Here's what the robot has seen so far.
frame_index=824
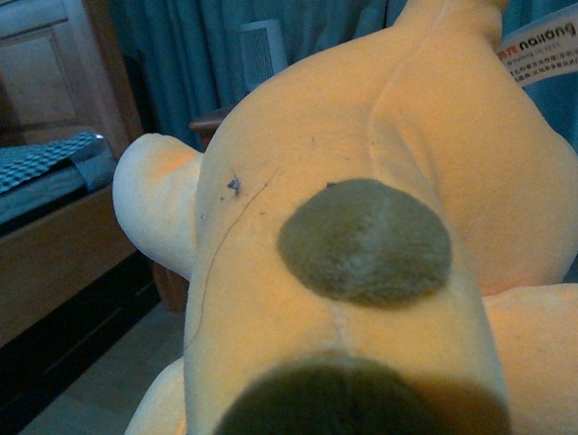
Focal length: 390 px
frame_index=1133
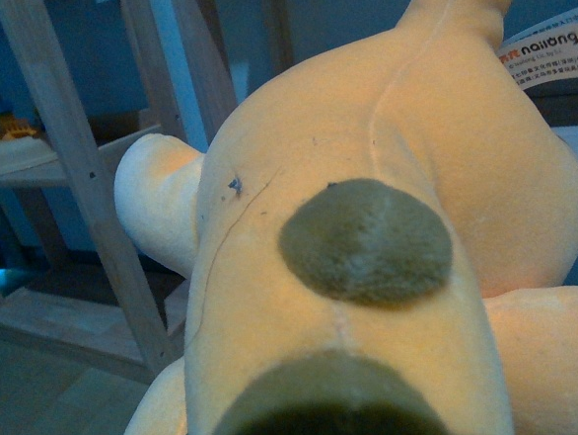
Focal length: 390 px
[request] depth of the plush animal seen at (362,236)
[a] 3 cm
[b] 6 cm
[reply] b
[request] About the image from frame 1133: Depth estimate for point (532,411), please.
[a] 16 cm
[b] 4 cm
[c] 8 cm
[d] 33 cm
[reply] c
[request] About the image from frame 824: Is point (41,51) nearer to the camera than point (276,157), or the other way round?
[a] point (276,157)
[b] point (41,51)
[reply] a
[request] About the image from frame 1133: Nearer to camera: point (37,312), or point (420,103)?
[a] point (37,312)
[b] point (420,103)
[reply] b
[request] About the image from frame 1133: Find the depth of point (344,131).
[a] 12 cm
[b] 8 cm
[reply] b
